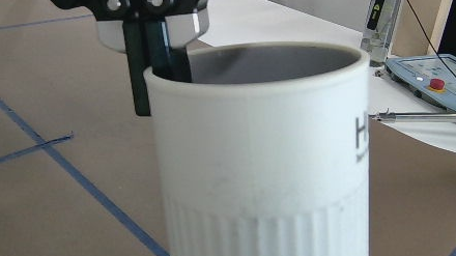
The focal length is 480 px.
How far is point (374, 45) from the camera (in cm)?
117.6
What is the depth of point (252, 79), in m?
0.22
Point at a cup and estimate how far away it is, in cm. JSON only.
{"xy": [262, 177], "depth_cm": 15.7}
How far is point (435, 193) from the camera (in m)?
0.55
